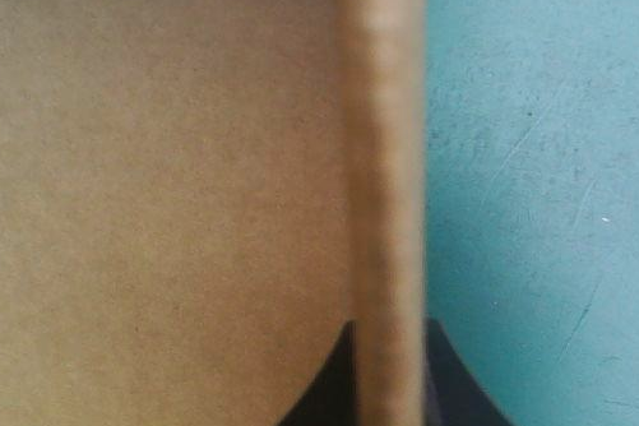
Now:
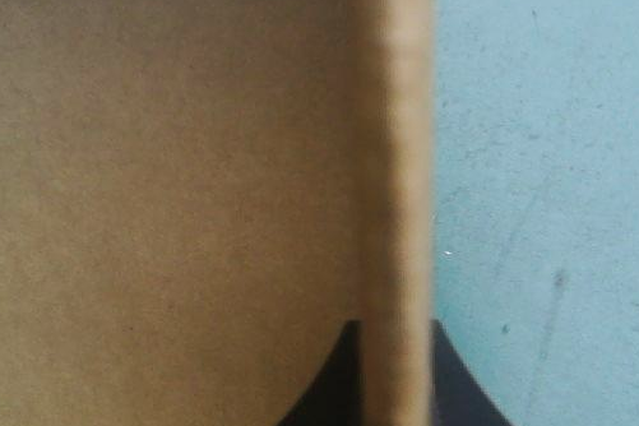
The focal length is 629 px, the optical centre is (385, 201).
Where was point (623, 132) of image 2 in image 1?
out of view
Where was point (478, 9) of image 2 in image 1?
out of view
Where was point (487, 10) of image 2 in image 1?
out of view
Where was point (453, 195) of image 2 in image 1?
[613, 161]
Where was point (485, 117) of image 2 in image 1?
out of view
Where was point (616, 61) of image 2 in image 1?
out of view
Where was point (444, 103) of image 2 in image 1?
[609, 67]
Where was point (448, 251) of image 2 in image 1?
[606, 218]
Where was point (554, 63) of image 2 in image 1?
out of view
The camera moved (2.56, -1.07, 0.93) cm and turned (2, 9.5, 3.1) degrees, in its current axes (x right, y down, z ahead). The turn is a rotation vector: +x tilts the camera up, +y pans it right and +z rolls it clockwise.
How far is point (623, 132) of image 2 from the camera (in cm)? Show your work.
In image 1: out of view, so can't triangulate
Depth ≈ 33.7 cm
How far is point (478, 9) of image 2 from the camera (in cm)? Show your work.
In image 1: out of view, so can't triangulate
Depth ≈ 35.0 cm
